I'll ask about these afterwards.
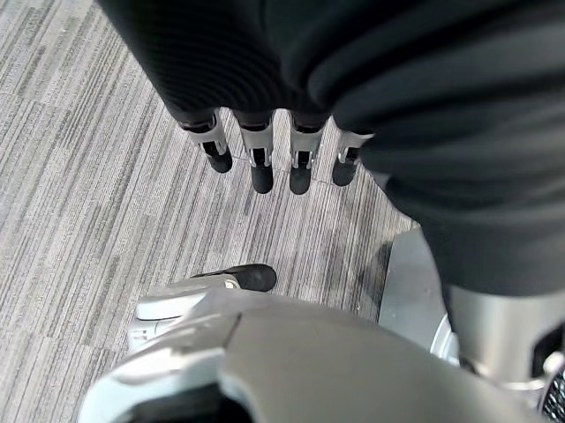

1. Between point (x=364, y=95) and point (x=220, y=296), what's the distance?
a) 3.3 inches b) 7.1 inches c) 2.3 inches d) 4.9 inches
b
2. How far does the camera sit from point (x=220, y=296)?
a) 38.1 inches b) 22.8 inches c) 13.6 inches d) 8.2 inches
d
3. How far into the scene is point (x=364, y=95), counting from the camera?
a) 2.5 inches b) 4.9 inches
a
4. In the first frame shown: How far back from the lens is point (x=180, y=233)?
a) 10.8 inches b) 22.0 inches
b
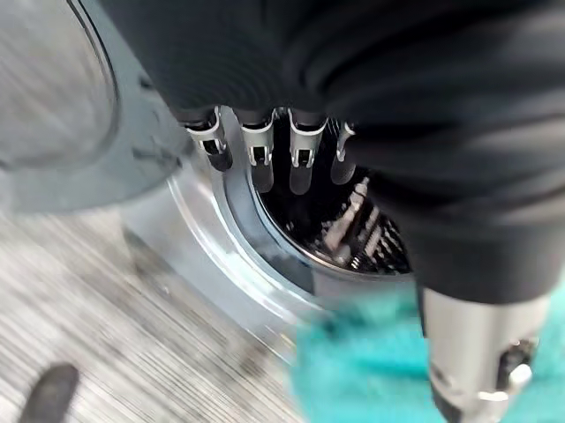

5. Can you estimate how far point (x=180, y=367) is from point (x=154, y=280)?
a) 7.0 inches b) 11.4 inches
a
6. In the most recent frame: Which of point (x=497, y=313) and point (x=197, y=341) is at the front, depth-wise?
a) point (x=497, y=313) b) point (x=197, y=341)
a
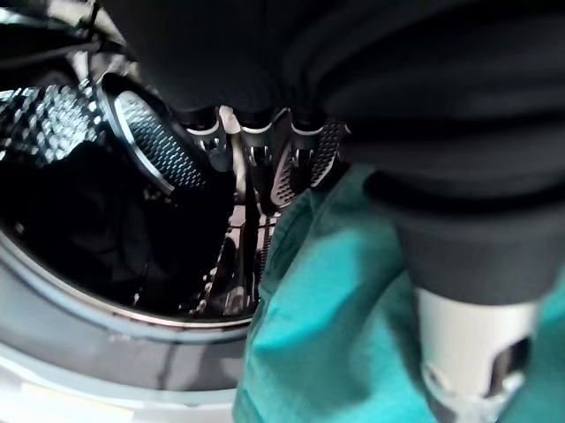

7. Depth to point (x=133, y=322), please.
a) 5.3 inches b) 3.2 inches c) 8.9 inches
c
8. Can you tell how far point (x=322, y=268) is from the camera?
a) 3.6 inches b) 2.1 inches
a
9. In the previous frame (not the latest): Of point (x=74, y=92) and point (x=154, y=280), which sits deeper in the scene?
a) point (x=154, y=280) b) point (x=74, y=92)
a
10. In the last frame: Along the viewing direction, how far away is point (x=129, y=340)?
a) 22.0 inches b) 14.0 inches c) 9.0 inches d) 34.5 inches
c
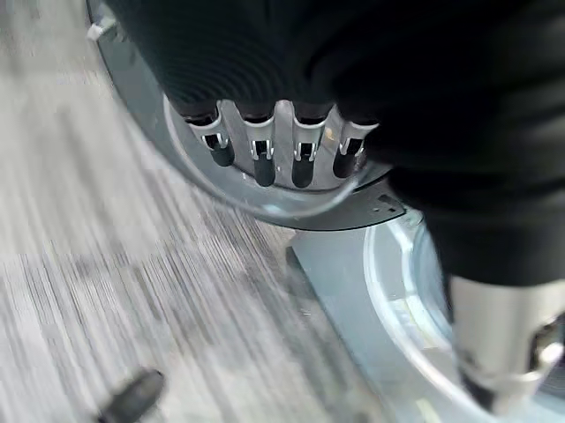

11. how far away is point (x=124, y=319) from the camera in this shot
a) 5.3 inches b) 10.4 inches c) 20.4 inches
c
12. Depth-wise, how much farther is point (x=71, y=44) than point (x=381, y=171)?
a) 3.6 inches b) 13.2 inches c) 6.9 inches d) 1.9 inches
b
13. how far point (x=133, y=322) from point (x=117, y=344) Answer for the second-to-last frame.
0.8 inches.
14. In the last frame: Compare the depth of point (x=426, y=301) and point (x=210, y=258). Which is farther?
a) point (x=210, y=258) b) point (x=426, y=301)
a
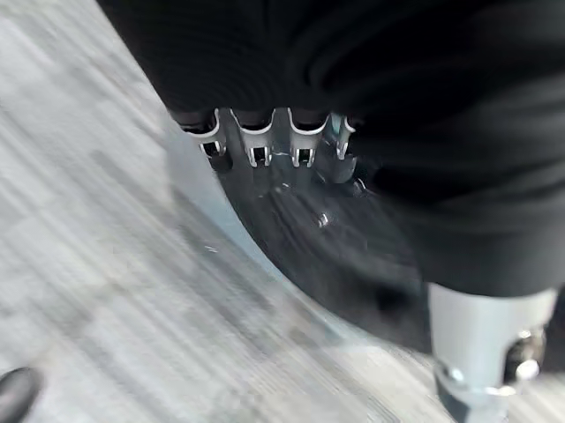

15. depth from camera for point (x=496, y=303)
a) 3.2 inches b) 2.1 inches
a
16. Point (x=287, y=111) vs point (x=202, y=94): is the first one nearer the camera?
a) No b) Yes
a
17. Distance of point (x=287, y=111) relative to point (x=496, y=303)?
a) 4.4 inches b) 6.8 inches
b
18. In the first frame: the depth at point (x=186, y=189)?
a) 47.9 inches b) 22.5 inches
b
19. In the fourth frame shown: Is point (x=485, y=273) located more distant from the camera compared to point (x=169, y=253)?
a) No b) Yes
a
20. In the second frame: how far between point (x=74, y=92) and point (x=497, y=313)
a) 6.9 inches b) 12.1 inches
b
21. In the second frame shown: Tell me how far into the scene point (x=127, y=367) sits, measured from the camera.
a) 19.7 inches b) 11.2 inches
a
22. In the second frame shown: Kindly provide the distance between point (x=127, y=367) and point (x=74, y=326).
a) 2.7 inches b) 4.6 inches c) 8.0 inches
b
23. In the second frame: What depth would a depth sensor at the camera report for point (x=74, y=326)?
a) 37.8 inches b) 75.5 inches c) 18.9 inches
c
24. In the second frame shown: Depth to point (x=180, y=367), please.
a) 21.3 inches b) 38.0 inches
a
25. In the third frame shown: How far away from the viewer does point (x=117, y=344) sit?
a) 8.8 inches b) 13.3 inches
a
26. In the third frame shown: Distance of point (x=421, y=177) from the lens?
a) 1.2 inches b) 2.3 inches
b
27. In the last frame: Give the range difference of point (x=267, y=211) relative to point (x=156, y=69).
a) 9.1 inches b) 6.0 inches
a
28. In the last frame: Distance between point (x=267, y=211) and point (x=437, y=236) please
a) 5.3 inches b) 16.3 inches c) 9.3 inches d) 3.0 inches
c
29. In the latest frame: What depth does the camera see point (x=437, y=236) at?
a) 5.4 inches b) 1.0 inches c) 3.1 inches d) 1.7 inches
c
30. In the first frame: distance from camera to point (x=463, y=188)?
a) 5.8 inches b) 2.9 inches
b
